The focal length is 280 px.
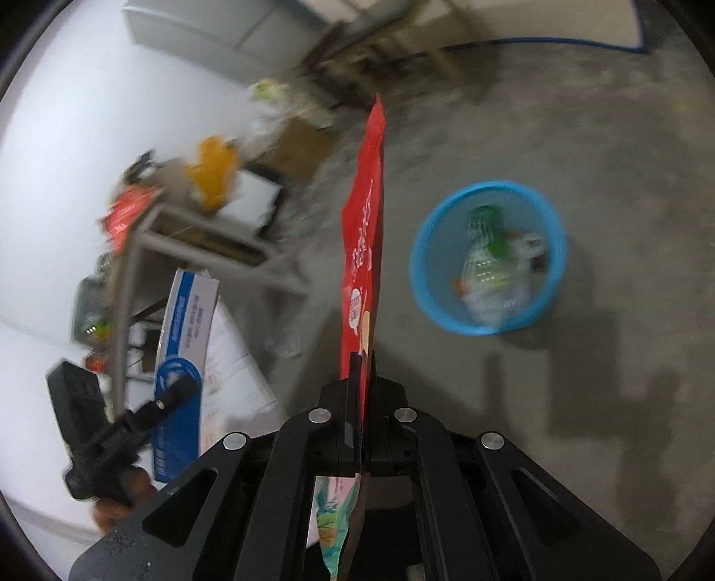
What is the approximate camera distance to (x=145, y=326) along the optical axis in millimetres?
1712

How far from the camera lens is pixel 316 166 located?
4.372ft

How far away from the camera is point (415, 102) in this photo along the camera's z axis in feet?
3.076

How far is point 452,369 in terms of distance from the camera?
1.894 ft

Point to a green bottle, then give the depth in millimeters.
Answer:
(490, 241), 364 millimeters

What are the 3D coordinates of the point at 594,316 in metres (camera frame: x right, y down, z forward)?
(0.445, 0.048, 0.378)

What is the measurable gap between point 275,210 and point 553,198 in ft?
4.871

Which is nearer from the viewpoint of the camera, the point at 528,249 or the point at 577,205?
the point at 528,249

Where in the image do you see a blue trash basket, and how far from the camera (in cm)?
(555, 264), 29.5 cm

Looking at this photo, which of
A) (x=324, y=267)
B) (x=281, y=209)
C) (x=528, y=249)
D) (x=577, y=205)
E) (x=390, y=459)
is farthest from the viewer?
(x=281, y=209)

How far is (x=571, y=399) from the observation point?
369mm

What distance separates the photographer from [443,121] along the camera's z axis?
2.615 ft

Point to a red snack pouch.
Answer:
[364,232]

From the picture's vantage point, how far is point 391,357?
0.711 m

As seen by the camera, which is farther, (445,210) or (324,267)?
(324,267)

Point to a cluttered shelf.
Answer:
(178,232)

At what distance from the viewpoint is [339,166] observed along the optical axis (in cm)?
119.8

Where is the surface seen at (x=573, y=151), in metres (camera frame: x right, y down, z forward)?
(0.522, -0.340, 0.453)

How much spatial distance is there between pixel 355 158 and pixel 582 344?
3.592 ft

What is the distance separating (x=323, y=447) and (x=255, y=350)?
1.310m

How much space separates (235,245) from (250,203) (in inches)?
10.48
